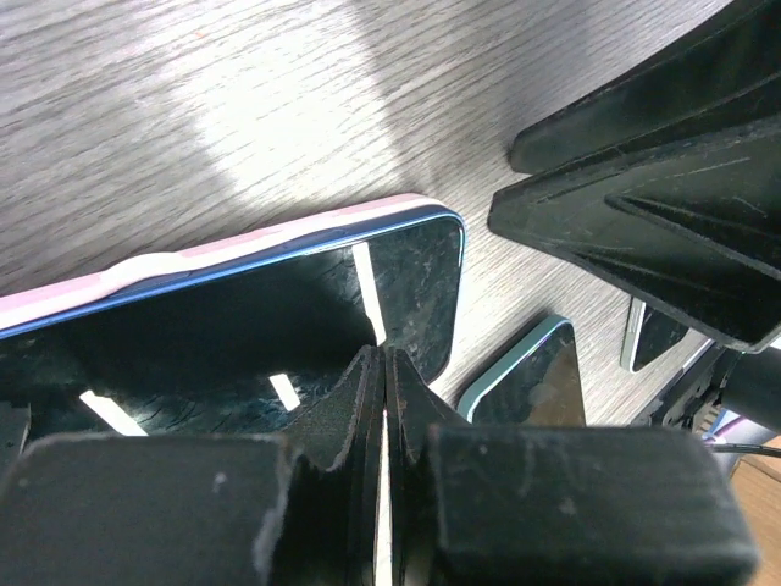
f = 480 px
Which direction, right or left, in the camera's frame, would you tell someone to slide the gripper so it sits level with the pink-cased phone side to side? left
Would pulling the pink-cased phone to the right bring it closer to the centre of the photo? yes
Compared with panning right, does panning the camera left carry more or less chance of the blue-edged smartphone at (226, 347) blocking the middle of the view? more
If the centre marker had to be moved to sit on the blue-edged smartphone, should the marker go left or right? left
